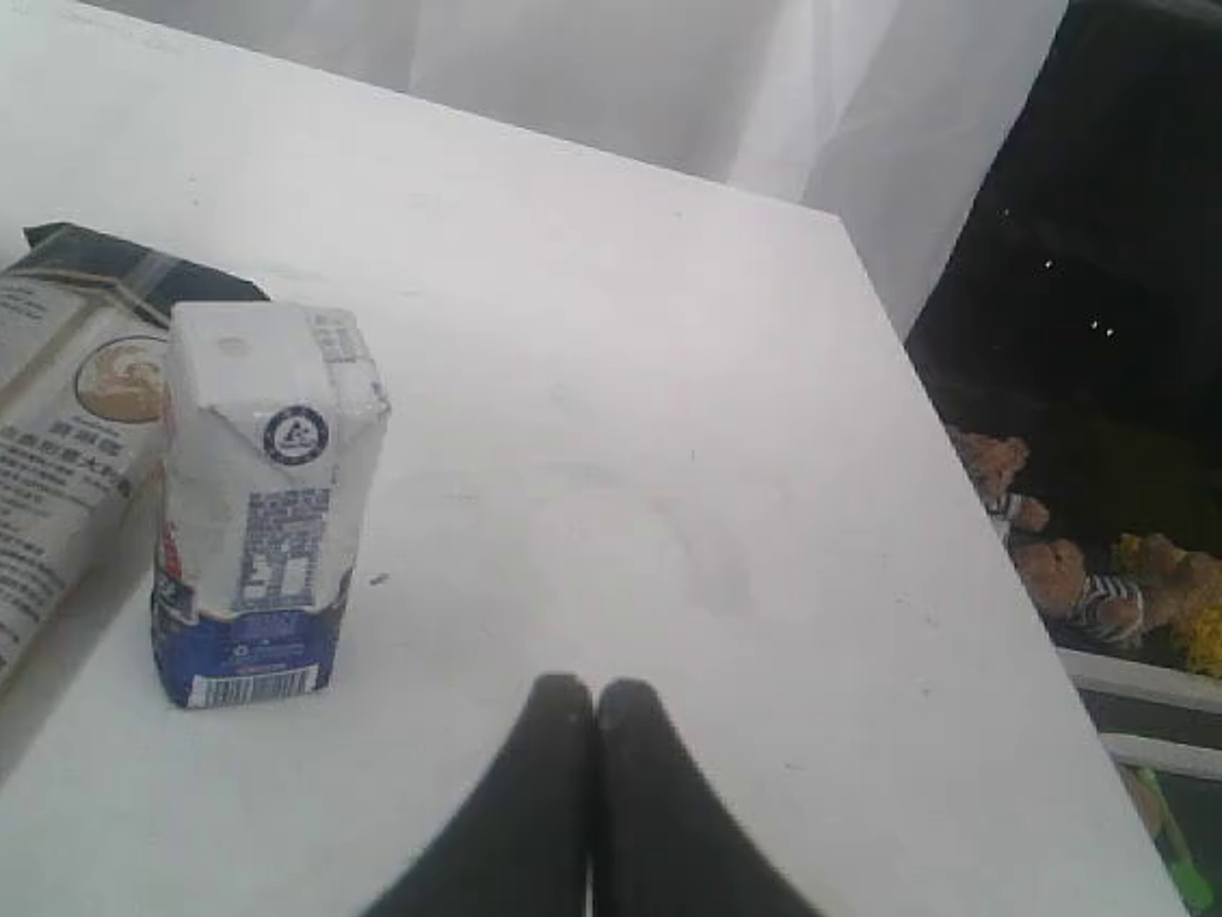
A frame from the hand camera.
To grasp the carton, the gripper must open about 46 mm.
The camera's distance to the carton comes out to 248 mm.
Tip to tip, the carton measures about 109 mm.
